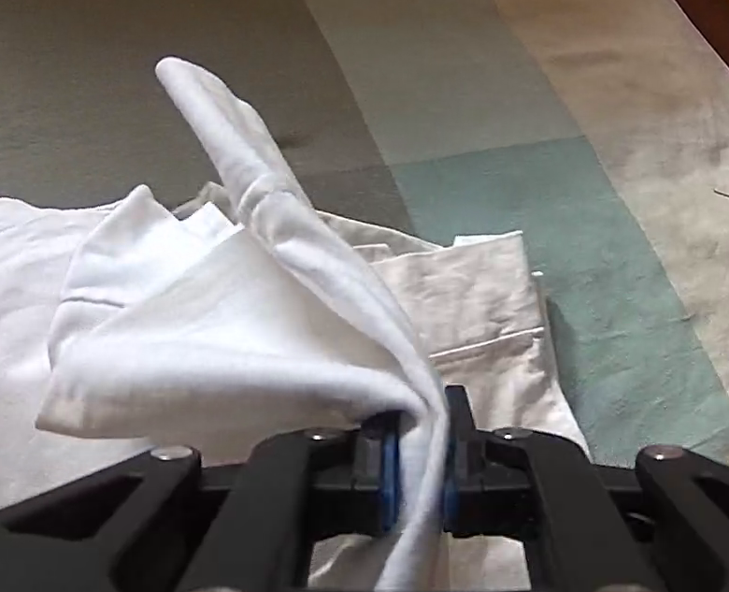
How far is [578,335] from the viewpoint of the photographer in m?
0.384

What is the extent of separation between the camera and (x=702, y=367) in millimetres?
415

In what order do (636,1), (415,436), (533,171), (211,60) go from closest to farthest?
(415,436)
(211,60)
(533,171)
(636,1)

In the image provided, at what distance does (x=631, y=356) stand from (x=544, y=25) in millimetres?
286

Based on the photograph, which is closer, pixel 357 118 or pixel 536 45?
pixel 357 118

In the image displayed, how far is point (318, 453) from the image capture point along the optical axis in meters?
0.107

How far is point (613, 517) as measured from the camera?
0.080m

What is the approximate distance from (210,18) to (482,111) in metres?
0.183

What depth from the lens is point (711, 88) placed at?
0.605 m

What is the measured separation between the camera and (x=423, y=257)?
1.136 feet

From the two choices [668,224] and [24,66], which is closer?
[24,66]

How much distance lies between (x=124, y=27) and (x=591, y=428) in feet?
1.100

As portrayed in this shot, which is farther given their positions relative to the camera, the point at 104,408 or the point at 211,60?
the point at 211,60

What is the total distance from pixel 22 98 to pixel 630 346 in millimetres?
363

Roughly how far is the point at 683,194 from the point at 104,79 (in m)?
0.413

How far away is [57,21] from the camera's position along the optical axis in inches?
12.97

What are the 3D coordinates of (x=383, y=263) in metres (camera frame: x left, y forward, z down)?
(-0.009, 0.338, -0.016)

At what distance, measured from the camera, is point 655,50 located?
0.584m

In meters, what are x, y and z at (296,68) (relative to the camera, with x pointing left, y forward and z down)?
(0.040, 0.386, -0.130)

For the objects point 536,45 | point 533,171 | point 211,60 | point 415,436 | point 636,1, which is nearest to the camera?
point 415,436

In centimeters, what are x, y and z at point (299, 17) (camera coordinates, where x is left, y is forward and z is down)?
(4.2, 40.7, -17.1)

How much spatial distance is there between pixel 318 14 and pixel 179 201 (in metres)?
0.177

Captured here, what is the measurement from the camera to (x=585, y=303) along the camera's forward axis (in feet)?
1.301
